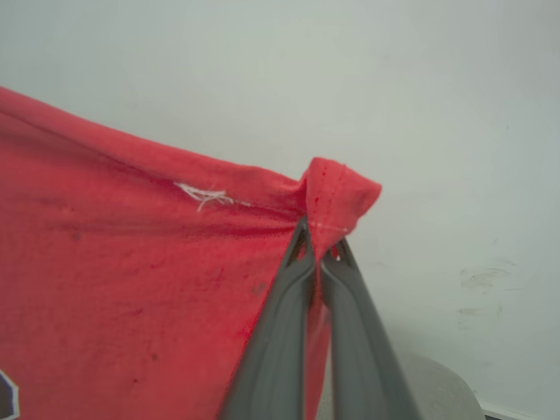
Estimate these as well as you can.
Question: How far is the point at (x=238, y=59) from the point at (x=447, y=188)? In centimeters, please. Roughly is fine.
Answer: 41 cm or so.

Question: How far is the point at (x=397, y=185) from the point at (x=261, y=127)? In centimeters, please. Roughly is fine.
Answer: 26 cm or so.

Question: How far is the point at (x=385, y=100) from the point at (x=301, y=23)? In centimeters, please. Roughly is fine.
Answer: 17 cm or so.

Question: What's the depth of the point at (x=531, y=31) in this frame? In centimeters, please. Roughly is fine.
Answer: Its depth is about 32 cm.

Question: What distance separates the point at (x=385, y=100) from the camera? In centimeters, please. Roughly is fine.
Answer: The depth is 42 cm.

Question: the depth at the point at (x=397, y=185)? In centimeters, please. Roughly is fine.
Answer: 47 cm, roughly.

